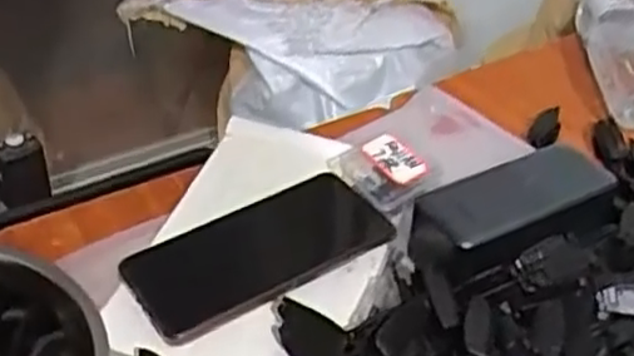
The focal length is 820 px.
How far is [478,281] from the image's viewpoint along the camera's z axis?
495 millimetres

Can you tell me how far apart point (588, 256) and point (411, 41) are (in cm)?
75.5

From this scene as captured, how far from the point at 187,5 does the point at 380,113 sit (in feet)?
2.014

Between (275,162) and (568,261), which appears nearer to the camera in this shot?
(568,261)

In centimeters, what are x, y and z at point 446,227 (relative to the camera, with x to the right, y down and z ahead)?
(7.9, 3.0, 50.5)

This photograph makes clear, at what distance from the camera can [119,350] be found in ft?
1.537

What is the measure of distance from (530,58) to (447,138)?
0.445 ft

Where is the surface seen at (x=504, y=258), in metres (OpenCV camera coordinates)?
(0.112, 0.048, 0.498)

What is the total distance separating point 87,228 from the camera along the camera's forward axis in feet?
1.871

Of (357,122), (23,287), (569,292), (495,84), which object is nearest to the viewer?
(23,287)

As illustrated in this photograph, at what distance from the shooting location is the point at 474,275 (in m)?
0.496

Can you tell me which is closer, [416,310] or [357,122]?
[416,310]

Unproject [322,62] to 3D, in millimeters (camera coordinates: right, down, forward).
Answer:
(8, -170, 1198)

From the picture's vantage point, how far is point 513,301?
49.6 cm

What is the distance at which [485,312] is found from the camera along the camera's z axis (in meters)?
0.468

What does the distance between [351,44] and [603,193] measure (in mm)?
697

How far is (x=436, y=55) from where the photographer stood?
3.970 feet

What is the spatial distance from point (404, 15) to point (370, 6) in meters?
0.085

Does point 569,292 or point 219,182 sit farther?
point 219,182

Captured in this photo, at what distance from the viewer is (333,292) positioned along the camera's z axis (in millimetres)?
526

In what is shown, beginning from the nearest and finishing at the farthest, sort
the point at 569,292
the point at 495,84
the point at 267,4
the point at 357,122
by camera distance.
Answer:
the point at 569,292
the point at 357,122
the point at 495,84
the point at 267,4

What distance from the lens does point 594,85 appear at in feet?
2.190

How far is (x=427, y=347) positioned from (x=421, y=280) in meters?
0.042
